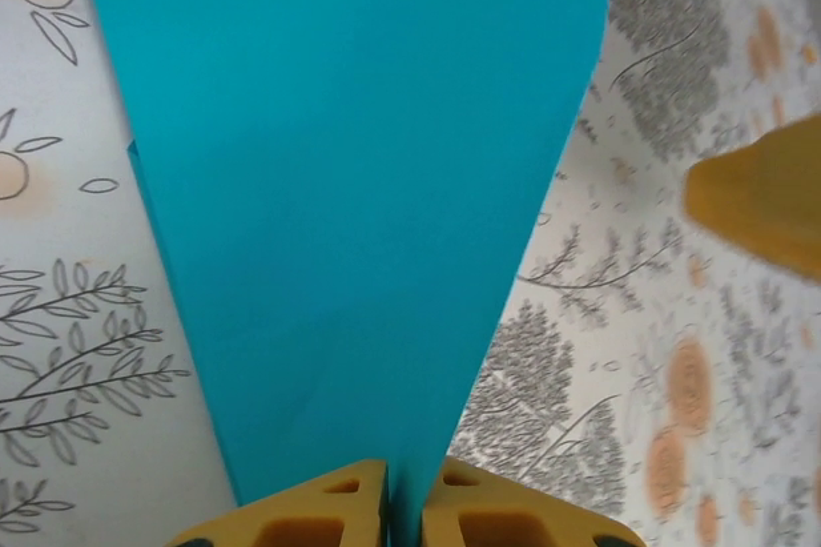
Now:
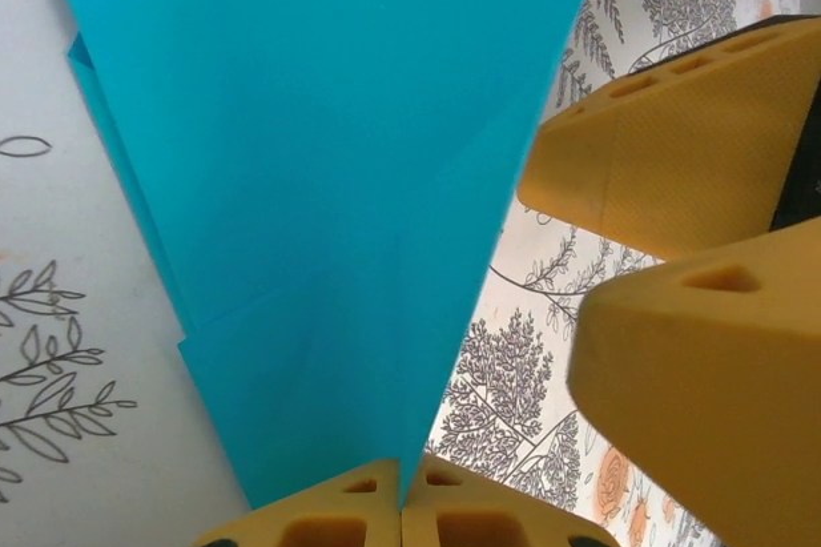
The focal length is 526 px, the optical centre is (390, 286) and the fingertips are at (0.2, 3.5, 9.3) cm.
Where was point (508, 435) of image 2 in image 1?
[535, 419]
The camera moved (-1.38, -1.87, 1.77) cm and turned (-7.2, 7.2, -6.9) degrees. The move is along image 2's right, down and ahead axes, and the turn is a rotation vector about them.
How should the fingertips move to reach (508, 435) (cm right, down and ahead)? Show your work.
In image 1: (535, 419)
Lens distortion: small
With the camera's turn undone = (535, 419) rotated by (7.2, -7.2, 6.9) degrees = (451, 360)
Shift in y = 360 − 435 = -75 px
Pixels from centre = 360 − 286 = 74 px
Depth = (focal length × move down − pixels from centre × move ahead) ÷ shift = (526 × (-1.87) − 74 × 1.77) ÷ (-75) = (-983.62 − 130.98) ÷ (-75) = -1114.6 ÷ (-75) = 14.9 cm
Right of the camera = (x − centre x) × depth ÷ focal length = (508 − 390) × 14.9 ÷ 526 = 3.3 cm
Down from the camera = (y − centre y) × depth ÷ focal length = (435 − 286) × 14.9 ÷ 526 = 4.2 cm
Offset = (right, down, depth) − fingertips = (3.3, 4.2, 14.9) − (0.2, 3.5, 9.3) = (3.1, 0.7, 5.6) cm
Between the fingers? no
